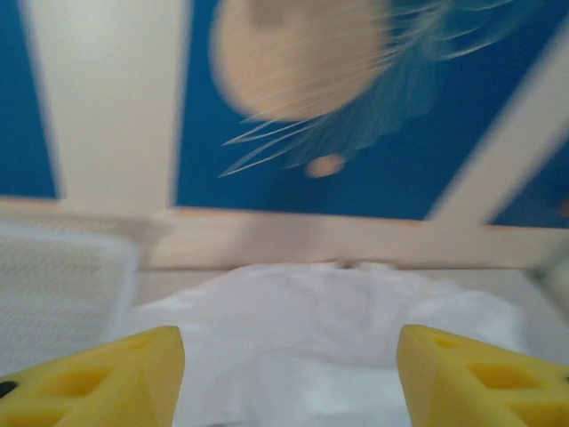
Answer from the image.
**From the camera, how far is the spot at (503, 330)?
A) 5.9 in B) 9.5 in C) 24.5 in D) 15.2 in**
C)

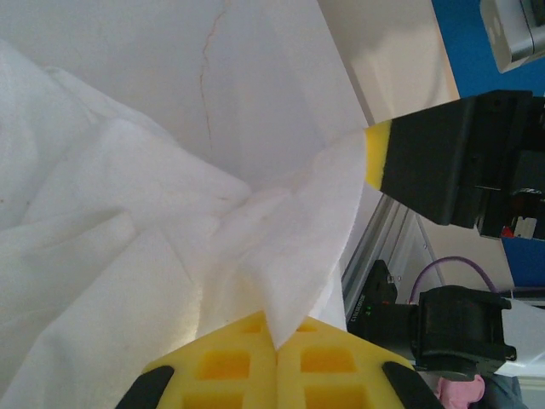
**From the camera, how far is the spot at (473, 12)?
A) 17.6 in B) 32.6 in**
A)

